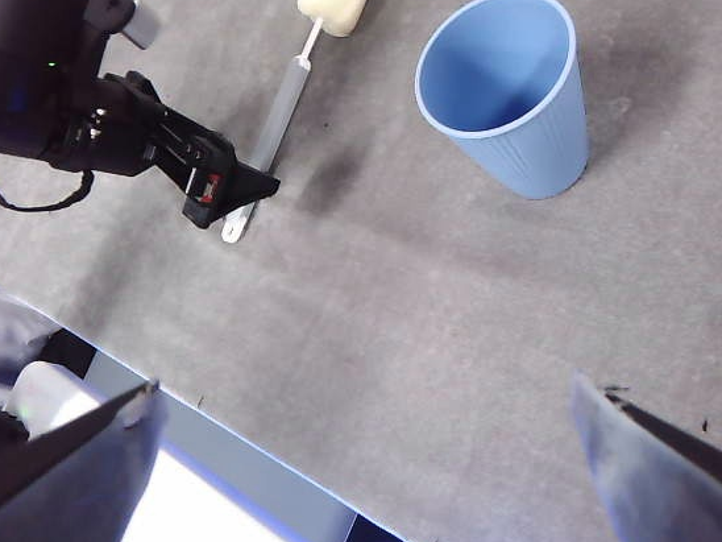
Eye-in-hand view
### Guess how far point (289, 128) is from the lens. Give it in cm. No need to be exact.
51

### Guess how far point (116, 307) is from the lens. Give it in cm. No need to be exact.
55

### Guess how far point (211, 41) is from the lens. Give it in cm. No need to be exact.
60

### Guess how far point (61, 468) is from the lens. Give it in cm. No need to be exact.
9

